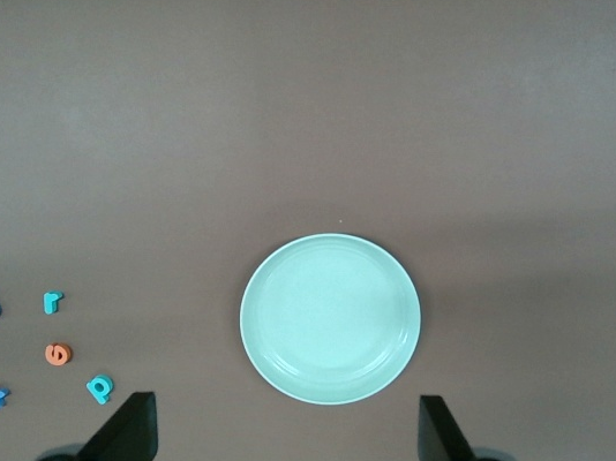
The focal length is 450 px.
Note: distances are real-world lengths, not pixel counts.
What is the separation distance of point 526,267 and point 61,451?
1.974 feet

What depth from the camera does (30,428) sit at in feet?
1.797

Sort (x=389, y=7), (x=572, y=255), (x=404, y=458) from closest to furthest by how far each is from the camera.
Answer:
(x=389, y=7) < (x=572, y=255) < (x=404, y=458)

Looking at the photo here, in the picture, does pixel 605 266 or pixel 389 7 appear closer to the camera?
pixel 389 7

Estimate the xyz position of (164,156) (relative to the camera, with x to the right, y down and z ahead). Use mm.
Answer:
(-154, -80, 486)

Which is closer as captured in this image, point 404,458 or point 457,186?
point 457,186

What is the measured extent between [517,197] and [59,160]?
499 mm

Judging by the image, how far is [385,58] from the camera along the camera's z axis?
46.1 centimetres

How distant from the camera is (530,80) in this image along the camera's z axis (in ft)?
1.508

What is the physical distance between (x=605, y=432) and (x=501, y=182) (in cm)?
33.3

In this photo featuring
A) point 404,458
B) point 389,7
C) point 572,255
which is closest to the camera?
point 389,7

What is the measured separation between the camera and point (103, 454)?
11.3 centimetres

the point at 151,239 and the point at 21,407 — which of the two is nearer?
the point at 151,239

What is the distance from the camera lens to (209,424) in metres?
0.538

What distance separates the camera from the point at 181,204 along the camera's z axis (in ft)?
1.623

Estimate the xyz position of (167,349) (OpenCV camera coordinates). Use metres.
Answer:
(-0.165, 0.141, 0.525)

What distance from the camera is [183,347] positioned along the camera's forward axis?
0.523 metres

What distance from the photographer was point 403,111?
470mm

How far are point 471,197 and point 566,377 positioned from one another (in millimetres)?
246

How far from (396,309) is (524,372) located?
174 millimetres

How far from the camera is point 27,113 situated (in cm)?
48.4

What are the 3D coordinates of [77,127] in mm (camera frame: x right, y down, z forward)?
(-246, -110, 484)

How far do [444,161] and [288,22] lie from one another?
21.7 cm
